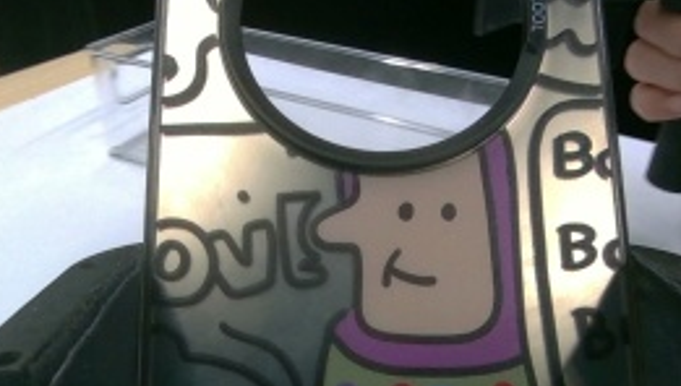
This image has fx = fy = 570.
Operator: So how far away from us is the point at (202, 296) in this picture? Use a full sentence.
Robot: From the lens, the point at (202, 296) is about 0.082 m away.
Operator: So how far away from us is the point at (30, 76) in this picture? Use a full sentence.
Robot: From the lens, the point at (30, 76) is about 0.546 m away.
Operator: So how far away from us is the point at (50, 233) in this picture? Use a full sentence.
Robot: From the lens, the point at (50, 233) is about 0.305 m away.
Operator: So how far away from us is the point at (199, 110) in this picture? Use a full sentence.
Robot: From the lens, the point at (199, 110) is about 0.090 m away.
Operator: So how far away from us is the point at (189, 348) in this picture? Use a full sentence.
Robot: From the lens, the point at (189, 348) is about 0.080 m away.
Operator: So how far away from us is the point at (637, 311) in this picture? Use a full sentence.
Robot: From the lens, the point at (637, 311) is about 0.085 m away.
